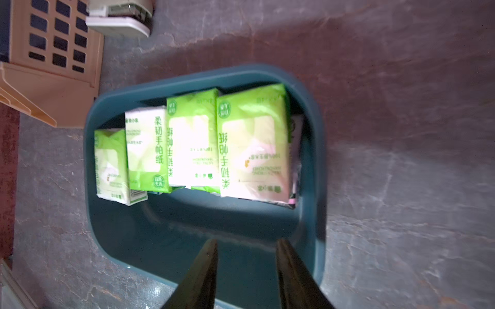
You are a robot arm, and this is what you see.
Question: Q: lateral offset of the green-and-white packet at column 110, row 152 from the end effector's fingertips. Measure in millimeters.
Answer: Left: 138 millimeters

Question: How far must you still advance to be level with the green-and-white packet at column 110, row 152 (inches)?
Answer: 3.7 inches

